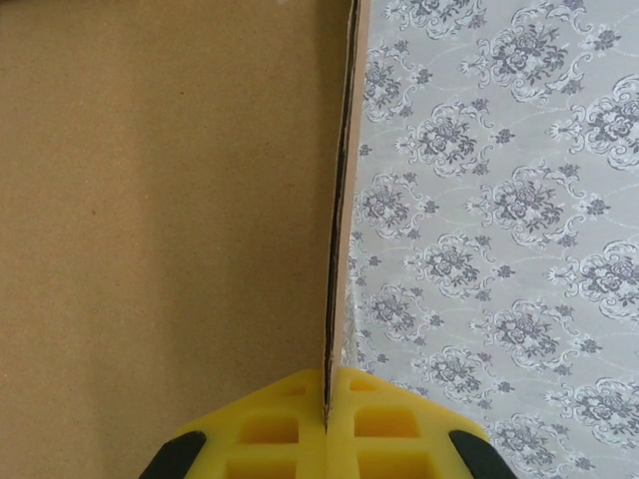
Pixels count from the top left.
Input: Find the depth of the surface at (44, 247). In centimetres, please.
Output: 12.8 cm
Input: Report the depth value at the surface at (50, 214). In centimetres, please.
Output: 12.7 cm
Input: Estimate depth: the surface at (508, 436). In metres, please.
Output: 0.379 m
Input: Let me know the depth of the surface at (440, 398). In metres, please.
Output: 0.413 m
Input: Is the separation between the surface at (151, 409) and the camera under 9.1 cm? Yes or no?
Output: No
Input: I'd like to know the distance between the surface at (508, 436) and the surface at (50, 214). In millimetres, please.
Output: 423 mm
